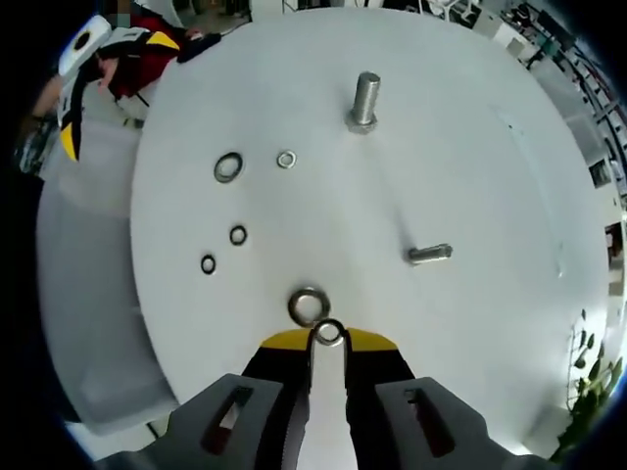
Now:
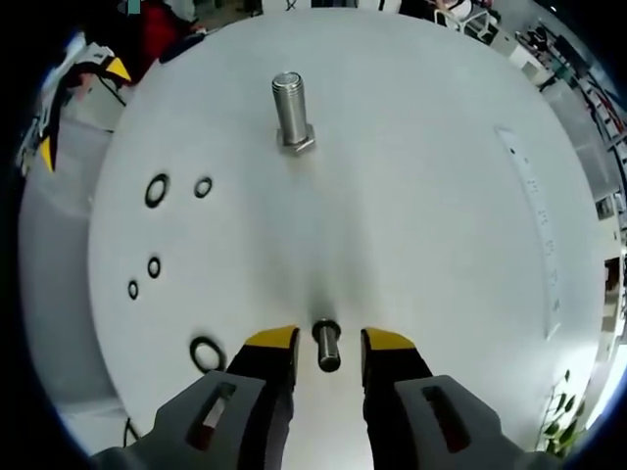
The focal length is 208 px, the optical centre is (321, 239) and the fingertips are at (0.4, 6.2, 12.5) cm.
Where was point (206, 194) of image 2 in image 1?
[289, 165]
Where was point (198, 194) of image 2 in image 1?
[280, 165]
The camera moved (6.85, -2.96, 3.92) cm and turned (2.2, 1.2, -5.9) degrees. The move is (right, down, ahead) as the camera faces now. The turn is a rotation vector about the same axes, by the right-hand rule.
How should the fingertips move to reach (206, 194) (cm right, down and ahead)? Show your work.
In image 1: (289, 165)
Lens distortion: too large to triangulate
Depth ≈ 15.1 cm
Right of the camera ≈ -9.5 cm
Down from the camera ≈ -3.7 cm
From the fingertips = (right, down, depth) - fingertips = (-9.5, -3.7, 15.1) - (0.4, 6.2, 12.5) = (-9.9, -9.9, 2.6) cm
Is that point where the fingertips would close? no
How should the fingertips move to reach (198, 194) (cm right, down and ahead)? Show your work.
In image 1: (280, 165)
Lens distortion: too large to triangulate
Depth ≈ 15.1 cm
Right of the camera ≈ -10.4 cm
Down from the camera ≈ -3.8 cm
From the fingertips = (right, down, depth) - fingertips = (-10.4, -3.8, 15.1) - (0.4, 6.2, 12.5) = (-10.8, -10.0, 2.6) cm
Is that point where the fingertips would close? no
